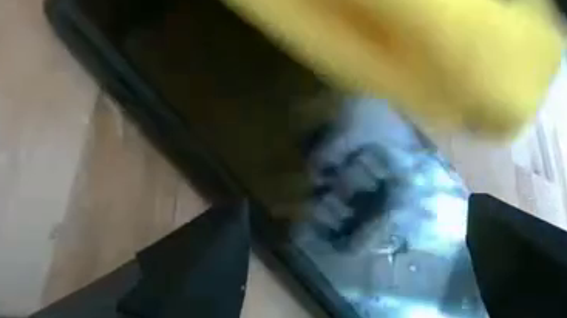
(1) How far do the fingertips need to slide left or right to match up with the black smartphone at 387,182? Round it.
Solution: 1 cm right
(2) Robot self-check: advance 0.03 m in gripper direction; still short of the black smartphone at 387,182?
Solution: Yes
